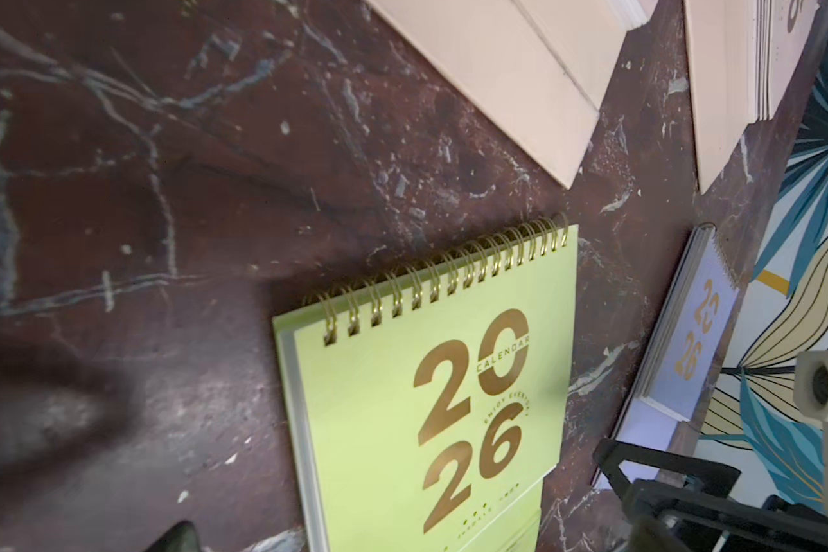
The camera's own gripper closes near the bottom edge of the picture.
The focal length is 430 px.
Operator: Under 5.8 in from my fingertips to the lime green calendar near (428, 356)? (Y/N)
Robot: Y
